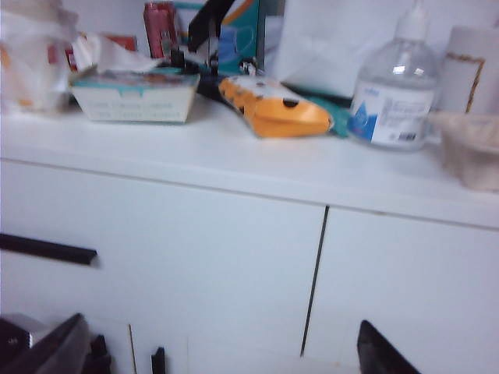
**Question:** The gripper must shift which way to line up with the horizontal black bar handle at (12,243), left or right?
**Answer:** left

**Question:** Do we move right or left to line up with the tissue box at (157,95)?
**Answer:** left

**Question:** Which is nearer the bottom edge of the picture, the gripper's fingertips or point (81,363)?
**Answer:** point (81,363)

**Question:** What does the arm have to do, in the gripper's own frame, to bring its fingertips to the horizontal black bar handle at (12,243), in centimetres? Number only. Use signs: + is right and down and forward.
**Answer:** -24.8, 16.5, 21.9

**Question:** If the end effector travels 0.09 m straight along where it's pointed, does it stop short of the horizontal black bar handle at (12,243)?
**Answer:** yes

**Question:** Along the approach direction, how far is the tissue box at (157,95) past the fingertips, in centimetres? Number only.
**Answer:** 31.7

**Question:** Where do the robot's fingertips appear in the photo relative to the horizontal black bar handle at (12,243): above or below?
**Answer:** below

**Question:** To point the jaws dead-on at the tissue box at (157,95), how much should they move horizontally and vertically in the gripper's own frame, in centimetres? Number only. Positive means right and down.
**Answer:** -10.3, 3.7

